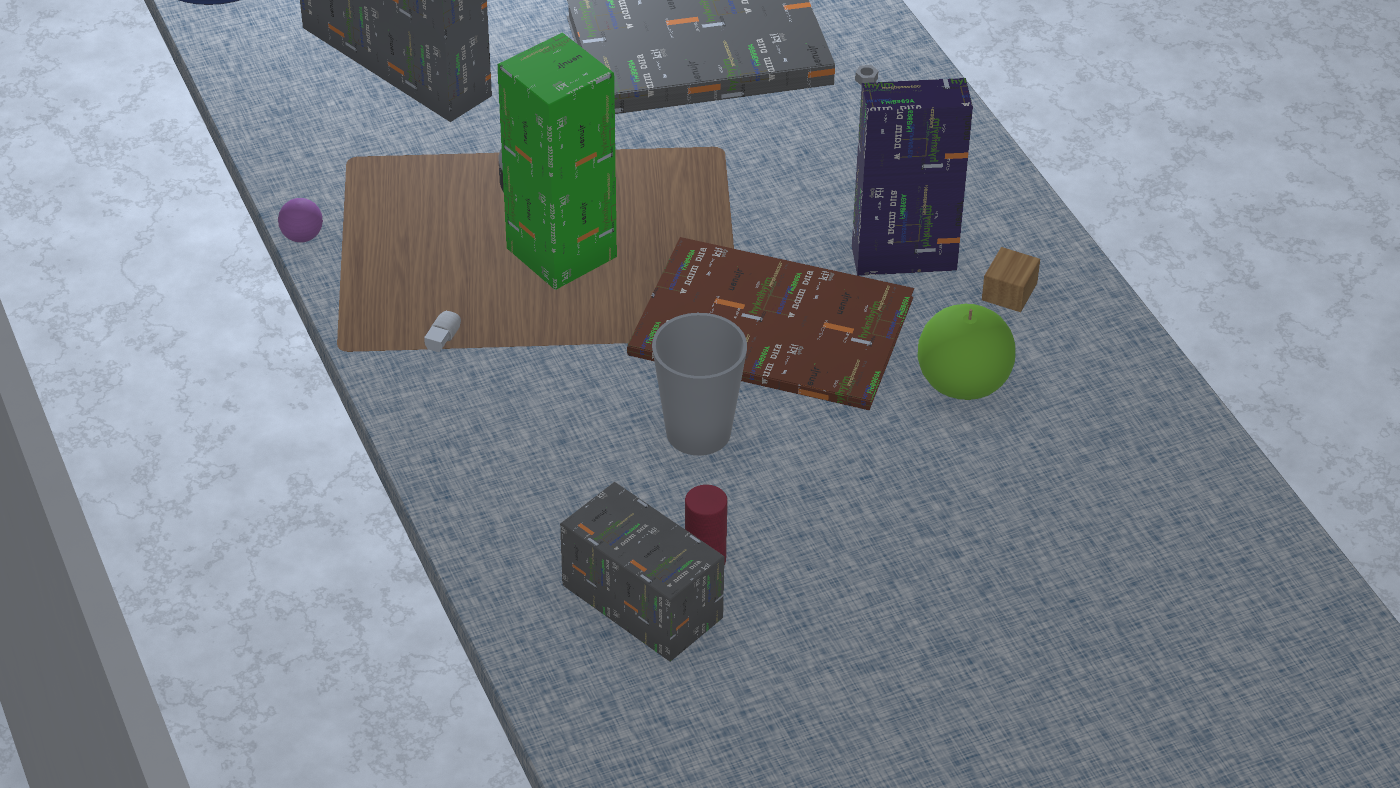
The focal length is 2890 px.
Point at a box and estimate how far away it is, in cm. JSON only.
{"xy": [911, 175], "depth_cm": 248.8}
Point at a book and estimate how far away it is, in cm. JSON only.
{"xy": [702, 48], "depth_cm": 275.6}
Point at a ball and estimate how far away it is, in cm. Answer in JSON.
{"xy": [300, 220], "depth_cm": 256.3}
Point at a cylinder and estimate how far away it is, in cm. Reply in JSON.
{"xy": [707, 516], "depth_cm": 226.3}
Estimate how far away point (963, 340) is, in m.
2.40
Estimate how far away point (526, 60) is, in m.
2.44
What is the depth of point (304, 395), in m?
3.34
